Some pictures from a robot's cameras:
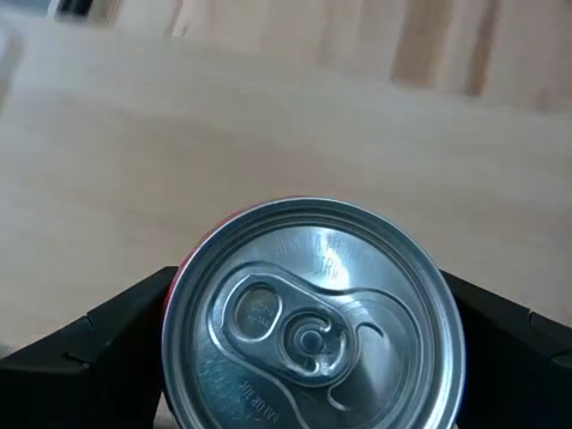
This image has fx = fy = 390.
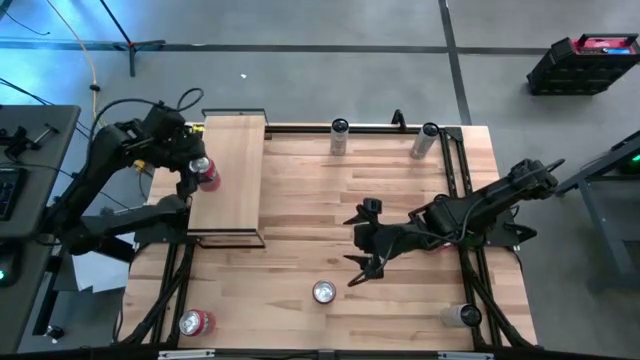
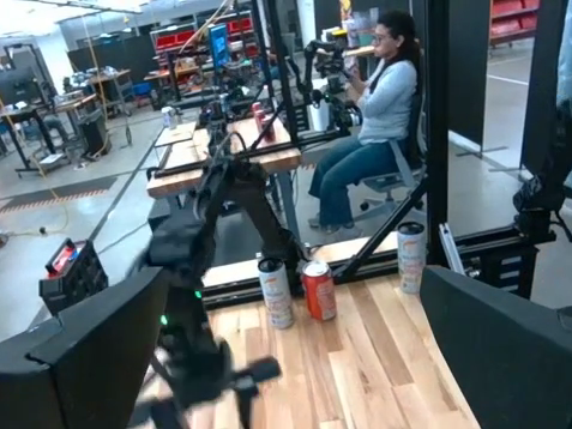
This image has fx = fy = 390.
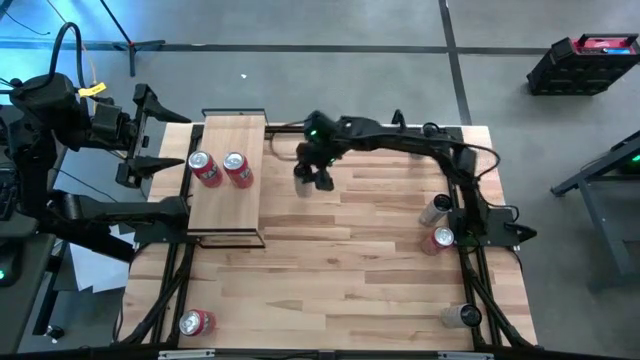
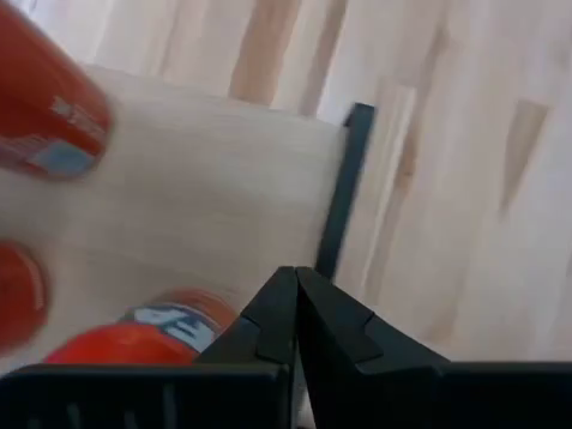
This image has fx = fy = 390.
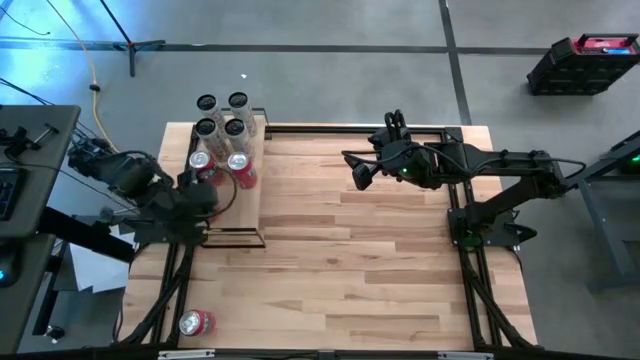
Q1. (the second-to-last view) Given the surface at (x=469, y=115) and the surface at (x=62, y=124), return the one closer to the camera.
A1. surface at (x=62, y=124)

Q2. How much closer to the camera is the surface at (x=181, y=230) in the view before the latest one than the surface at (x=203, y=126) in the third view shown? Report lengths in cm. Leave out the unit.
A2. 226.1

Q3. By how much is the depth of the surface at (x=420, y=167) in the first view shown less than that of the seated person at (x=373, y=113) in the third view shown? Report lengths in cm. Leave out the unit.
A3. 181.6

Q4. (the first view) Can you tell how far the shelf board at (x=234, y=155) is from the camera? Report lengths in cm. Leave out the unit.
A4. 21.8

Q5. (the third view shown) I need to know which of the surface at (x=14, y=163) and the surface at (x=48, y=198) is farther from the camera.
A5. surface at (x=14, y=163)

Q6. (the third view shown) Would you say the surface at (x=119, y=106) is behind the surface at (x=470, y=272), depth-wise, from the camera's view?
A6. Yep.

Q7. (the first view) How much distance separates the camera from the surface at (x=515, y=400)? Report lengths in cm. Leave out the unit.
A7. 6.9

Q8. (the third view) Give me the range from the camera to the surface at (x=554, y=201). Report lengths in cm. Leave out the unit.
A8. 90.2

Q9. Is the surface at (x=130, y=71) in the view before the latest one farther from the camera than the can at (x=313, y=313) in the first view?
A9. Yep.

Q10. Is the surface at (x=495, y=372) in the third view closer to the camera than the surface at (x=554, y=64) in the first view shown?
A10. Yep.

